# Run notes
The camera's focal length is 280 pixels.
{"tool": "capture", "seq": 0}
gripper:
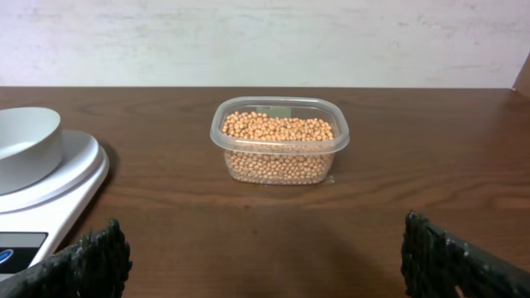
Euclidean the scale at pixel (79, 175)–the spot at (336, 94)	47.4 cm
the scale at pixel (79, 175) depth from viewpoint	30.2 cm
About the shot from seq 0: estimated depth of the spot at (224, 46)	55.6 cm
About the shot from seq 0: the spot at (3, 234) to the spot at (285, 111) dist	33.0 cm
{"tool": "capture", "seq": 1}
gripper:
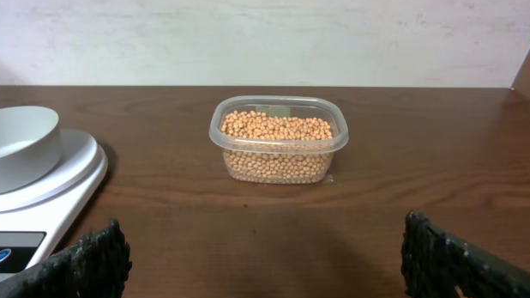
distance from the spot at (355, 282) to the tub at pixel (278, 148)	14.6 cm
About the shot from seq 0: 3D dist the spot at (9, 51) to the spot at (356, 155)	69.2 cm
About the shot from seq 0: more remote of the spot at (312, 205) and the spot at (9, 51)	The spot at (9, 51)
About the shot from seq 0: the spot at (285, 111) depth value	38.5 cm
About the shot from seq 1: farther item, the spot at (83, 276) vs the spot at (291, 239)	The spot at (291, 239)
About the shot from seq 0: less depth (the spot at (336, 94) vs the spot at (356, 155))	The spot at (356, 155)
